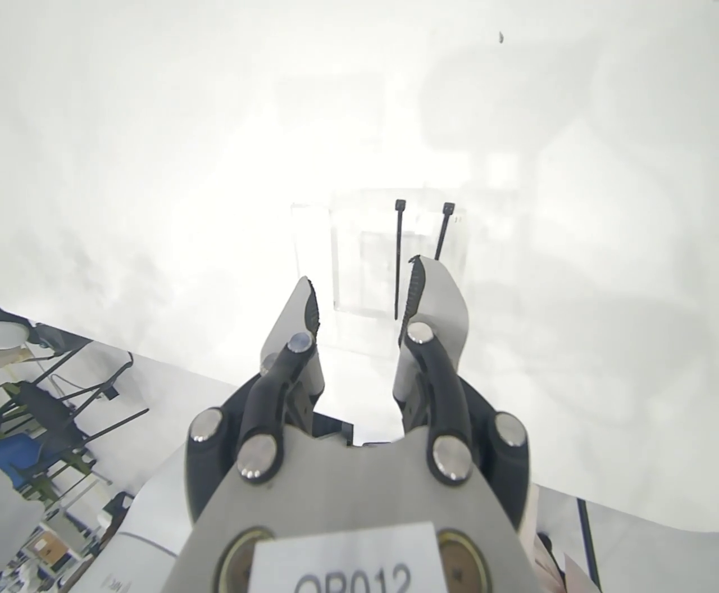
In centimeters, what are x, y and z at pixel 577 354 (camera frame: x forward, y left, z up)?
(15.6, -12.5, -4.8)

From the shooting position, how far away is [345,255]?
191mm

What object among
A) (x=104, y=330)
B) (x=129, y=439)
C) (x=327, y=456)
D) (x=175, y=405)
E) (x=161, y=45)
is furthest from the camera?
(x=129, y=439)

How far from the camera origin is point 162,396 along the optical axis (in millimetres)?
2017

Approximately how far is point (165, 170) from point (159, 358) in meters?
0.268

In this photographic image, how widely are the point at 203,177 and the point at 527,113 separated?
0.232 m

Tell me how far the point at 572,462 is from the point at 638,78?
9.41 inches

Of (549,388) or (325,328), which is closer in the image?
(549,388)

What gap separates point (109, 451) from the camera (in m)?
3.066

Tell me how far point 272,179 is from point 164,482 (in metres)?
0.518

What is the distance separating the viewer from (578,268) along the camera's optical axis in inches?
5.53

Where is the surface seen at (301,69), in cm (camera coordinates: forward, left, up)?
(15.1, 4.6, 12.6)

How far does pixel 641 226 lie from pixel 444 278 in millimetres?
110

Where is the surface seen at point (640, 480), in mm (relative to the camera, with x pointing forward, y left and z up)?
(173, -183, -142)

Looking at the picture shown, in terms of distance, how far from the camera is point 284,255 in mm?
212

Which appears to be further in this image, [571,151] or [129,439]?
[129,439]

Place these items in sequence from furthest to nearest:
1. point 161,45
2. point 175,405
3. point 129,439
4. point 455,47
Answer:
point 129,439
point 175,405
point 161,45
point 455,47

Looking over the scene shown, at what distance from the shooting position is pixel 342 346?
22.2 centimetres

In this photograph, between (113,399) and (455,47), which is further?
(113,399)

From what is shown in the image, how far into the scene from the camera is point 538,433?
0.186m

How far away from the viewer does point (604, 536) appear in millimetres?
999

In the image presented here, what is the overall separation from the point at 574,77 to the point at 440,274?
0.114 meters

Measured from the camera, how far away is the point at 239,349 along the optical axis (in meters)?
0.284
